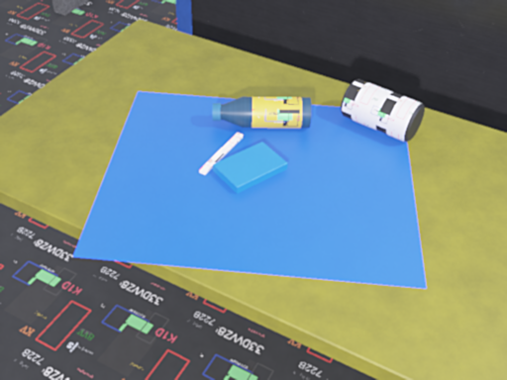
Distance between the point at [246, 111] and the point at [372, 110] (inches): 8.0 inches
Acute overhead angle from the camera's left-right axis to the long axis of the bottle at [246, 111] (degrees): 1 deg
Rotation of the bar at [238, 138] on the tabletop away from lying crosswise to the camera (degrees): 59 deg
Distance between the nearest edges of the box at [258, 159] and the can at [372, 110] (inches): 5.8 inches
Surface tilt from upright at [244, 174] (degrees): 90 deg
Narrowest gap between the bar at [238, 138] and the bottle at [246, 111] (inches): 0.4 inches
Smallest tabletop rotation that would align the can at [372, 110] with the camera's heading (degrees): 56 deg
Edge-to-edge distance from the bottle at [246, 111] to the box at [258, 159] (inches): 1.5 inches
